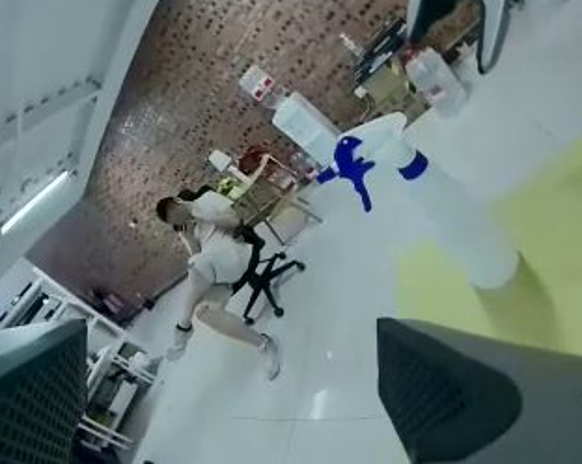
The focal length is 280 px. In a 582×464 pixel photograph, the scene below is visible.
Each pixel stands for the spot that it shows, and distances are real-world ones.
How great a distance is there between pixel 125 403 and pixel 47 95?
361.7 centimetres

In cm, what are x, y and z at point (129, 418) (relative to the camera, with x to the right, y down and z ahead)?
(-176.8, 228.9, 272.3)

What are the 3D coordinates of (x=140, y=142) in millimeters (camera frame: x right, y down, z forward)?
(-1880, -1121, 3098)

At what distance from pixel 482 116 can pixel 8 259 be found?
5.287 metres

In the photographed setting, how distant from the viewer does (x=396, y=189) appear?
197.8cm

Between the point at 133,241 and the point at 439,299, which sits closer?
the point at 439,299

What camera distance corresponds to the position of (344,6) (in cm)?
192.3

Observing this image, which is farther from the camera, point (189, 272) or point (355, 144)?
point (189, 272)

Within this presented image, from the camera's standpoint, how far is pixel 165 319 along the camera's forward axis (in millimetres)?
4248

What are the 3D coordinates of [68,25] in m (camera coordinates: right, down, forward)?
(-1.909, -1.822, 1.577)

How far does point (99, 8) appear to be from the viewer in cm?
178.0

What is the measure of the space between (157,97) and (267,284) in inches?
91.97

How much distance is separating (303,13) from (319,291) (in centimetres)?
223.5

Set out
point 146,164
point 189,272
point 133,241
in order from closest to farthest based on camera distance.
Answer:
point 189,272, point 146,164, point 133,241

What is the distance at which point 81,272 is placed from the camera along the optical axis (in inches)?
233.64

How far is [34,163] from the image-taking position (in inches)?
100.44

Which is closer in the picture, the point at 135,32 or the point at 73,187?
the point at 135,32

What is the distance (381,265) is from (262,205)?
2.020 m

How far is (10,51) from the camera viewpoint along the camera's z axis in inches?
46.92

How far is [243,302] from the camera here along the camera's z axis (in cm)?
268.1

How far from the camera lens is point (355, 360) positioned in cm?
138.8

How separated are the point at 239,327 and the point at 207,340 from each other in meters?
1.178

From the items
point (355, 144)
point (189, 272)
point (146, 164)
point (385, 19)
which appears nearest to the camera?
point (355, 144)
